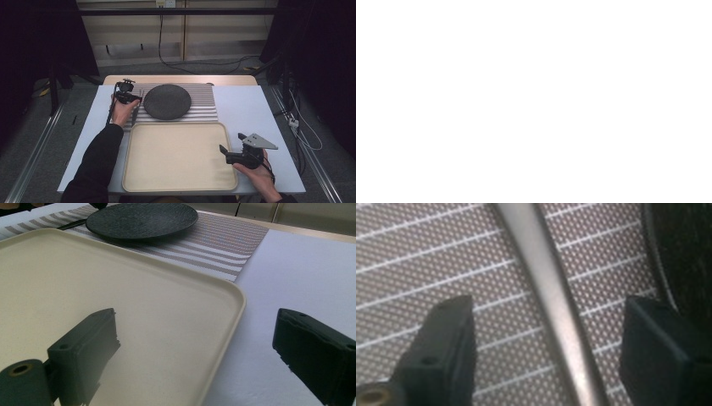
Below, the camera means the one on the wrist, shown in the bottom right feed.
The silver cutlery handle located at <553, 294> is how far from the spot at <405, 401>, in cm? 7.1 cm
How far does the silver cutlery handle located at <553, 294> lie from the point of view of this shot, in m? 0.131 m
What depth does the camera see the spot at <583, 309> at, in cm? 13.2 cm
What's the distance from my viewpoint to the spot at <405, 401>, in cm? 6.9 cm
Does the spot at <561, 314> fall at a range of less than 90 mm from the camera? Nope
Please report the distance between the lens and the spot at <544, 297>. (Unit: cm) 13.1 cm
